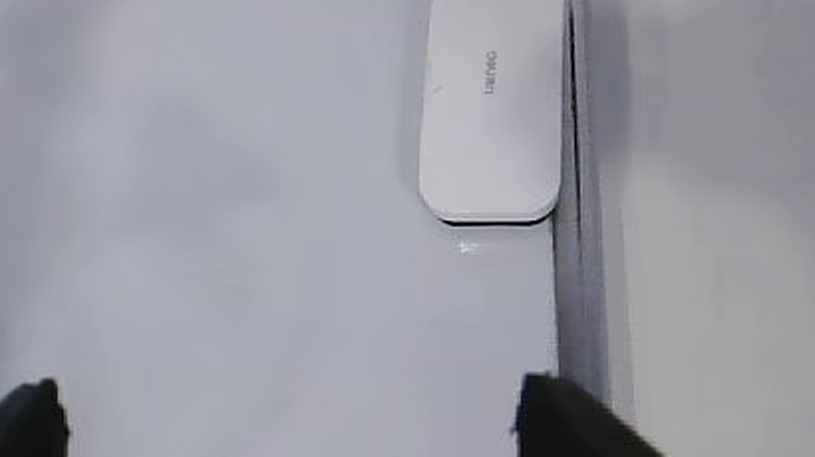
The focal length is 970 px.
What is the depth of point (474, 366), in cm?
41.7
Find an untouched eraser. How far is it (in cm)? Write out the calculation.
Pixel: (495, 90)
Opposite edges: (421, 93), (562, 96)
Span in the image = sqrt((562 - 421)^2 + (96 - 93)^2) = 141 px
True span ≈ 6.3 cm
Depth = focal length * true span / span in the image = 970 * 6.3 / 141 = 43.3 cm
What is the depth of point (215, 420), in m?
0.434
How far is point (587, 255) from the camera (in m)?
0.421
